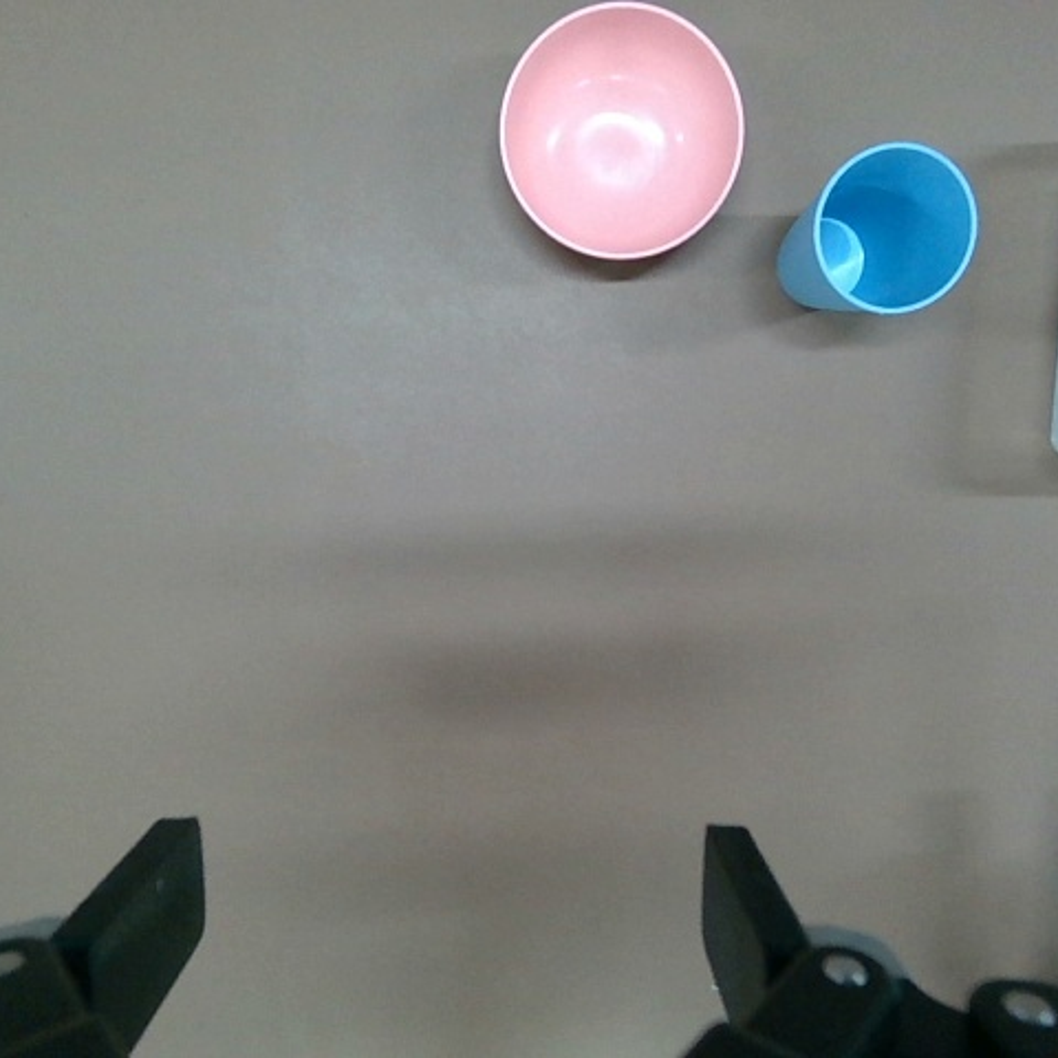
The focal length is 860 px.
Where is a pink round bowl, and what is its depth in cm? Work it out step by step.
Location: (622, 104)
Edges: (501, 131), (743, 131)
Size in pixels = 743 - 501 = 242 px
Actual size: about 13.5 cm
Depth = focal length * actual size / size in pixels = 860 * 13.5 / 242 = 48.0 cm
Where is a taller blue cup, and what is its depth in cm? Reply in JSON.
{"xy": [887, 241], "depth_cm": 49.8}
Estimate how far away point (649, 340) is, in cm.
53.7
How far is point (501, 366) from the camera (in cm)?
53.8
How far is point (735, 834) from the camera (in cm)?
13.9
